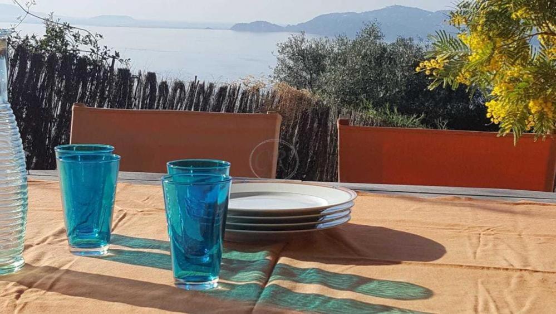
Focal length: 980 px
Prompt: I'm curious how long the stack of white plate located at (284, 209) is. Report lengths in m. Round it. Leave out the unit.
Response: 0.22

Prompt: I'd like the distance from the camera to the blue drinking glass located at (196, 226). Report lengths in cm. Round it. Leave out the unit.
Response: 142

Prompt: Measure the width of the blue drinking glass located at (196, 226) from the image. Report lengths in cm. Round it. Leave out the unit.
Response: 8

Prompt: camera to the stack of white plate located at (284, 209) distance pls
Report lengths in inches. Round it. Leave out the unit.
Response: 65

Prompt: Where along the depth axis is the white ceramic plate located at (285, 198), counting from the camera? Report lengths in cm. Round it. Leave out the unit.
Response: 189

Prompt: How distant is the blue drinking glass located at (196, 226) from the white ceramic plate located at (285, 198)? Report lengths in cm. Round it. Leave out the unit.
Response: 49

